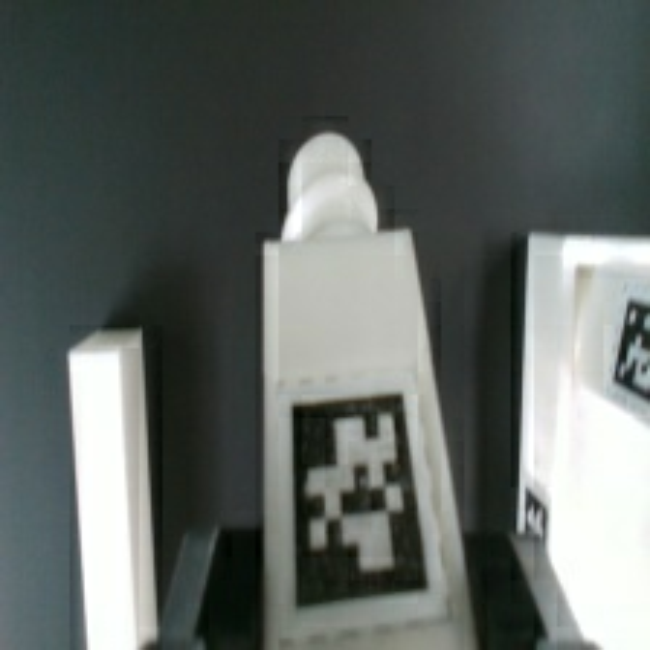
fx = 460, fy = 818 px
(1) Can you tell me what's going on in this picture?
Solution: A gripper seen from its own camera has a white part with a black-and-white square-patterned marker between its fingers, with other white pieces standing to either side on a dark surface.
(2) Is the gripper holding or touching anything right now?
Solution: It appears to be holding a white piece with a black-and-white marker on it.
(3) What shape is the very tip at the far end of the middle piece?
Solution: Rounded, like a knob
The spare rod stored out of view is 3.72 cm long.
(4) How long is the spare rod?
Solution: 3.72 cm
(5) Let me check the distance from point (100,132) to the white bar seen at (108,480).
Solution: 9.0cm
